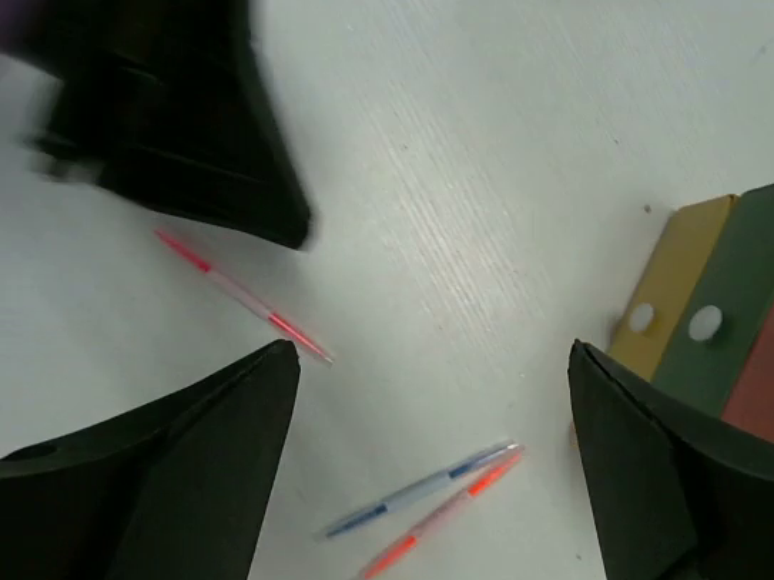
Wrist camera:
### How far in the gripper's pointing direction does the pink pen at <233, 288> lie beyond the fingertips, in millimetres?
156 millimetres

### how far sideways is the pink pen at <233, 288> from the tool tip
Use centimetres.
left by 14.5 centimetres

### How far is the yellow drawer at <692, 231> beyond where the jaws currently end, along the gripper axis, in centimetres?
19.5 centimetres

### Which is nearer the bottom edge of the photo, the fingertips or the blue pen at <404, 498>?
the blue pen at <404, 498>

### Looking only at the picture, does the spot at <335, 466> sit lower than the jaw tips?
yes

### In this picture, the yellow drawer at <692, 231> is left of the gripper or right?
right

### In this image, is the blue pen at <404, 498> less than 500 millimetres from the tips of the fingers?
yes

